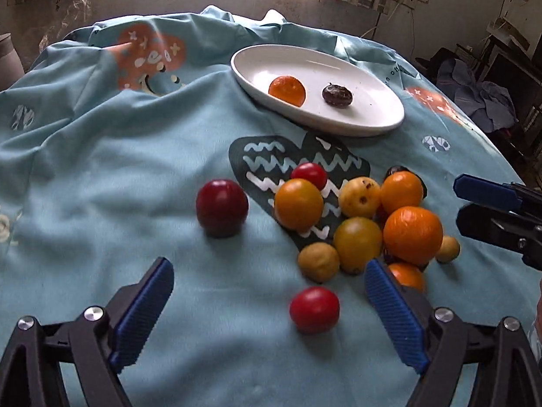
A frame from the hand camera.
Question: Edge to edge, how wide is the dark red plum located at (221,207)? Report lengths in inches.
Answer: That'd be about 1.4 in.

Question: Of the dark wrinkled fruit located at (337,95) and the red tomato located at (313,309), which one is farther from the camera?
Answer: The farther one is the dark wrinkled fruit.

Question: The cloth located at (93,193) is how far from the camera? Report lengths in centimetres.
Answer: Estimated at 18.2 cm.

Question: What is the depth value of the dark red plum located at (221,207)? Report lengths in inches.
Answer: I'd say 6.9 in.

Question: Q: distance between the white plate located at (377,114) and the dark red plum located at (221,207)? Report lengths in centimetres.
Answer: Somewhere around 29.4 cm.

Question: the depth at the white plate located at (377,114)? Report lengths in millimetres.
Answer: 363 mm or so.

